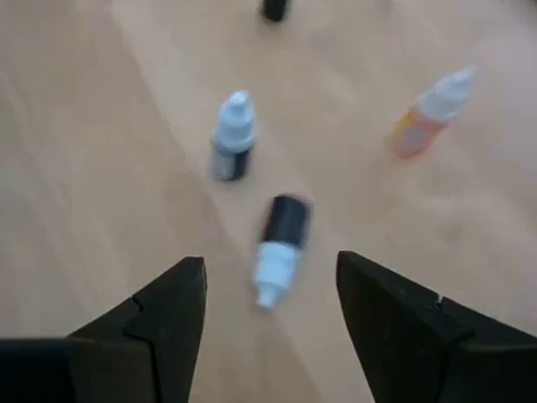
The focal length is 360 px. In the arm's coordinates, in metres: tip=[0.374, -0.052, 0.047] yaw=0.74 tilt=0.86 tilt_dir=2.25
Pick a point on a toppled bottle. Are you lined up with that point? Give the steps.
Toppled bottle: pixel (278, 249)
Where the gripper would land if it went straight down: (257, 300)
Offset right in the picture ≈ 0.008 m
Offset up in the picture ≈ 0.019 m
Picture right, in the arm's axes = (cos(yaw), sin(yaw)) = (cos(0.74), sin(0.74)) = (0.738, 0.674)
Picture up, in the arm's axes = (-sin(yaw), cos(yaw)) = (-0.674, 0.738)
Move = offset right × picture right + offset up × picture up = 0.008 × (0.738, 0.674) + 0.019 × (-0.674, 0.738) = (-0.007, 0.019) m
Goal = tip + move = (0.374, -0.052) + (-0.007, 0.019) = (0.367, -0.033) m
Distance to move = √((-0.007)² + 0.019²) = 0.02025 m
Lined up (within 0.02 m)? 0.02025 ≥ 0.02, so no
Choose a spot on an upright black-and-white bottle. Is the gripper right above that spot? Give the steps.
Upright black-and-white bottle: pixel (235, 137)
Where the gripper would land if it went straight down: (257, 300)
Offset right in the picture ≈ -0.011 m
Offset up in the picture ≈ 0.063 m
Picture right, in the arm's axes = (cos(yaw), sin(yaw)) = (cos(0.74), sin(0.74)) = (0.738, 0.674)
Picture up, in the arm's axes = (-sin(yaw), cos(yaw)) = (-0.674, 0.738)
Move = offset right × picture right + offset up × picture up = -0.011 × (0.738, 0.674) + 0.063 × (-0.674, 0.738) = (-0.051, 0.039) m
Goal = tip + move = (0.374, -0.052) + (-0.051, 0.039) = (0.323, -0.013) m
Distance to move = √((-0.051)² + 0.039²) = 0.064 m
Lined up (within 0.02 m)? 0.064 ≥ 0.02, so no
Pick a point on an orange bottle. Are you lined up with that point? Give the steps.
Orange bottle: pixel (425, 112)
Where the gripper would land if it went straight down: (257, 300)
Offset right in the picture ≈ 0.081 m
Offset up in the picture ≈ 0.087 m
Picture right, in the arm's axes = (cos(yaw), sin(yaw)) = (cos(0.74), sin(0.74)) = (0.738, 0.674)
Picture up, in the arm's axes = (-sin(yaw), cos(yaw)) = (-0.674, 0.738)
Move = offset right × picture right + offset up × picture up = 0.081 × (0.738, 0.674) + 0.087 × (-0.674, 0.738) = (0.001, 0.119) m
Goal = tip + move = (0.374, -0.052) + (0.001, 0.119) = (0.375, 0.067) m
Distance to move = √(0.001² + 0.119²) = 0.119 m
Lined up (within 0.02 m)? 0.119 ≥ 0.02, so no
